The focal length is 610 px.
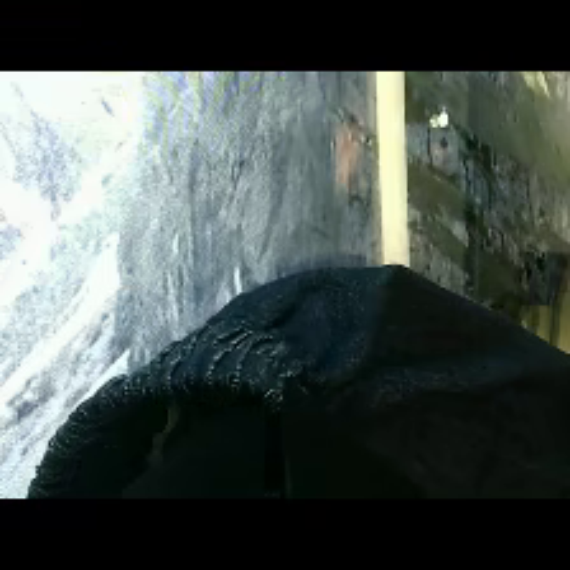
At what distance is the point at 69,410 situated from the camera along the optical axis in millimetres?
211

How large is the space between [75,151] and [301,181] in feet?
0.33

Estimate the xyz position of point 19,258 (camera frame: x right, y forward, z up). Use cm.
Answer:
(-7.7, 19.1, 1.2)

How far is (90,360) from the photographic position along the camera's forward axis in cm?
21.2

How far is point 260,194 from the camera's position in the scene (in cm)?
24.9

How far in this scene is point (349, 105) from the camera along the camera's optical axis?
0.27 m

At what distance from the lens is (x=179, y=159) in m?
0.22

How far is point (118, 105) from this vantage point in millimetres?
200

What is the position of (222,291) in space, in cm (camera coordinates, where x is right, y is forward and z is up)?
(-1.7, 24.5, 0.1)

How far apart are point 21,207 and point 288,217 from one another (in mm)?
112

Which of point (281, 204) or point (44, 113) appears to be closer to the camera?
point (44, 113)

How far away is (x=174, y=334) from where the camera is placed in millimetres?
232

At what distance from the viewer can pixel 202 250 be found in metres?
0.23

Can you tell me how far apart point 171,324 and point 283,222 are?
0.07m

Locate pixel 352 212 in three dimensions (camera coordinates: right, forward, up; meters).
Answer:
(0.040, 0.284, 0.038)

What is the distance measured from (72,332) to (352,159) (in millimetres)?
147

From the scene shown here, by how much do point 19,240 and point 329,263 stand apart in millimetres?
139

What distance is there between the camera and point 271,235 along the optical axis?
257mm

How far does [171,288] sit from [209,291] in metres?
0.02
